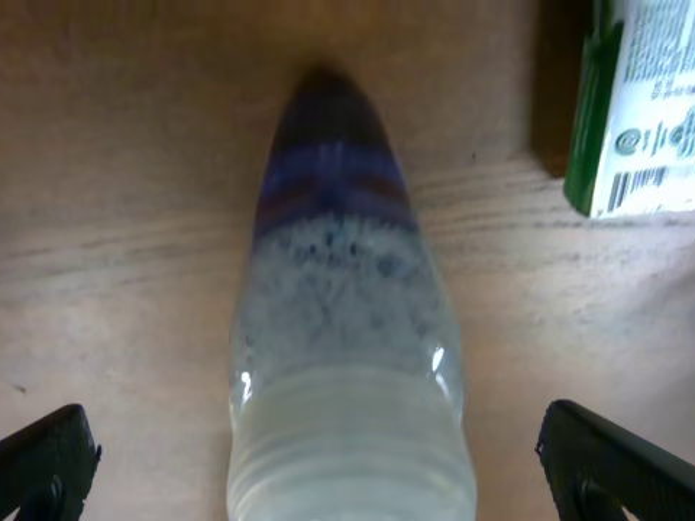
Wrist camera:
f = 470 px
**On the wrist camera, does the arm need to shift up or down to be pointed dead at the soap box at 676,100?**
For pointing at the soap box at 676,100, the required shift in the wrist image is up.

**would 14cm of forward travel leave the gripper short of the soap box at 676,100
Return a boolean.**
False

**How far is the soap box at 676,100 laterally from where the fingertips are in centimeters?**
The lateral move that lines the hand up with the soap box at 676,100 is 10.2cm right.

